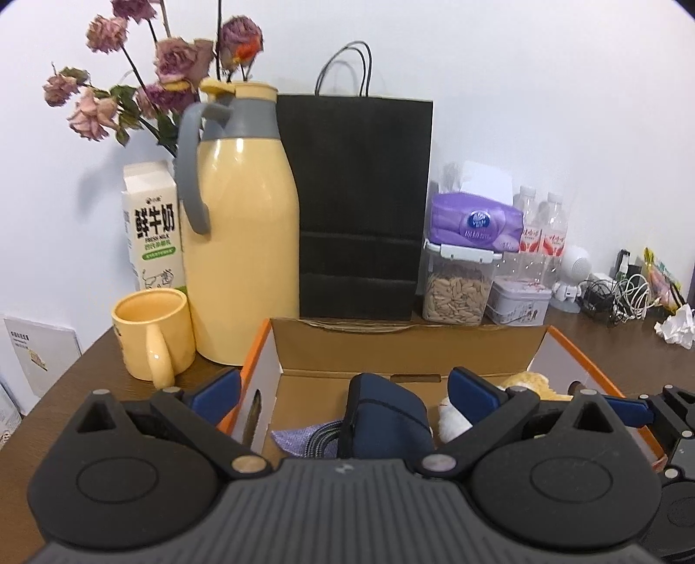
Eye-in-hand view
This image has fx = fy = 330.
depth reading for the surface at (433, 397) (centimetres): 32.5
the surface at (195, 228) depth estimate (centimetres): 28.4
the surface at (272, 66) depth (centimetres): 45.2
depth reading for the surface at (441, 234) (centimetres): 44.1
the surface at (618, 322) z distance from camera (centimetres): 50.7
the surface at (151, 116) z distance from camera (centimetres): 37.5
camera-to-surface at (292, 221) distance (centimetres): 35.3
range the surface at (195, 228) to the surface at (441, 234) (centimetres): 32.0
